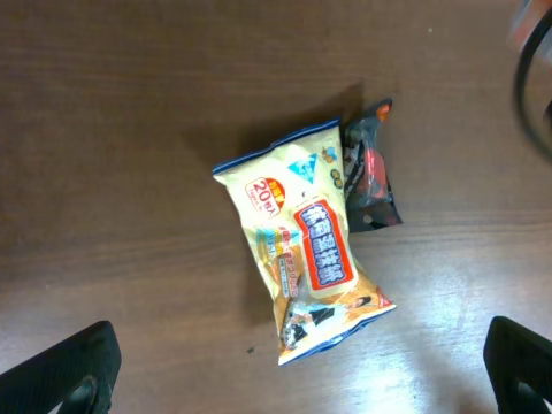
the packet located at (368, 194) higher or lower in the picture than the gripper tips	higher
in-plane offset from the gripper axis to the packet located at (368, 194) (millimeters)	65 right, 85 down
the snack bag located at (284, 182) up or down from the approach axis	down
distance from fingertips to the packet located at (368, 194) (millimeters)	300
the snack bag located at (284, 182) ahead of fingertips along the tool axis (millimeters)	262
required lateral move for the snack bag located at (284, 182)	left
